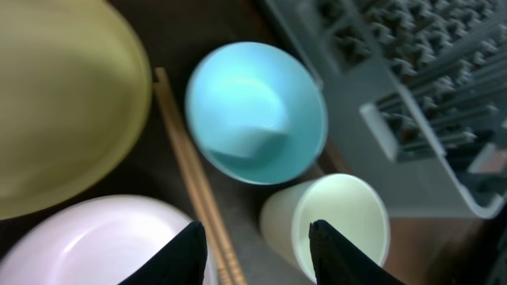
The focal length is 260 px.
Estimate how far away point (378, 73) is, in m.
0.206
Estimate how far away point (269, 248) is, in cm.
23.4
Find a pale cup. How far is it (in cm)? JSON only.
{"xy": [341, 214], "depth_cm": 20.0}
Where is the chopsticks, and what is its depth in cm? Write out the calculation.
Position in the image: (186, 150)
Edge pixels: (185, 182), (204, 175)
Span in pixels = sqrt((204 - 185)^2 + (182 - 175)^2) = 20 px
Real span: about 1.7 cm
Distance from the camera = focal length * real span / span in pixels = 260 * 1.7 / 20 = 22.1 cm
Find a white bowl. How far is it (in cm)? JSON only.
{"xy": [94, 245], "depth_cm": 18.1}
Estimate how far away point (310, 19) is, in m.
0.229
